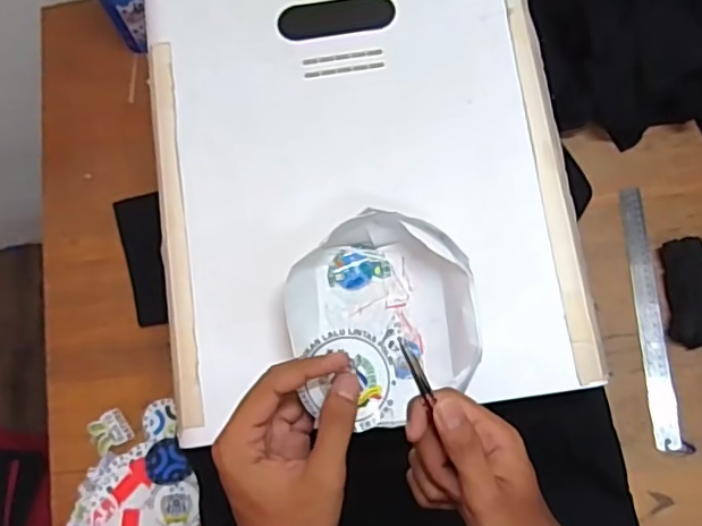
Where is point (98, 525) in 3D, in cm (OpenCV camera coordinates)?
(-28.0, 29.4, 69.4)

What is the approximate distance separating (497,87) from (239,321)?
346 millimetres

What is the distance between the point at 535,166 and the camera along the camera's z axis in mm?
628

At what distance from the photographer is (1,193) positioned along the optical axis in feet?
6.28

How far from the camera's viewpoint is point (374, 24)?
70.1 centimetres

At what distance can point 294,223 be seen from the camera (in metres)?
0.65

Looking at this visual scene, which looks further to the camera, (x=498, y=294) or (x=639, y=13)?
(x=639, y=13)

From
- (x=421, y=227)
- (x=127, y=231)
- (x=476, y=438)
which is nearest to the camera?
(x=476, y=438)

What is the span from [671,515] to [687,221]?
0.36 meters

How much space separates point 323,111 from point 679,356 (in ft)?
1.61

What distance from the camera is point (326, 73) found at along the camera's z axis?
68.6 cm

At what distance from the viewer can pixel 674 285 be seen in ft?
2.43

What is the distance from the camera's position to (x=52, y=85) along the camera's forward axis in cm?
92.4

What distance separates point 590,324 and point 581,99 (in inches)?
13.34

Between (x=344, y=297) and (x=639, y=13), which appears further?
(x=639, y=13)

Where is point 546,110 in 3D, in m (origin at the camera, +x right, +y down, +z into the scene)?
(0.199, -0.151, 0.656)

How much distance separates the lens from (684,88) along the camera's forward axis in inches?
29.96

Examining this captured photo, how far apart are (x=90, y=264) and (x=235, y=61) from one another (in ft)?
1.01

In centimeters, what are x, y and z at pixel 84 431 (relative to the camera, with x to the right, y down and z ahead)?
(-30.9, 19.9, 74.4)

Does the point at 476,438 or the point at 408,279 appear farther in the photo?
the point at 408,279

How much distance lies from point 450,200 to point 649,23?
0.35 metres

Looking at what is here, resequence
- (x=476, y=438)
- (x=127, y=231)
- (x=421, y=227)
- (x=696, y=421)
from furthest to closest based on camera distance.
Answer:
(x=127, y=231) > (x=696, y=421) > (x=421, y=227) > (x=476, y=438)

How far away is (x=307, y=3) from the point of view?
2.349ft
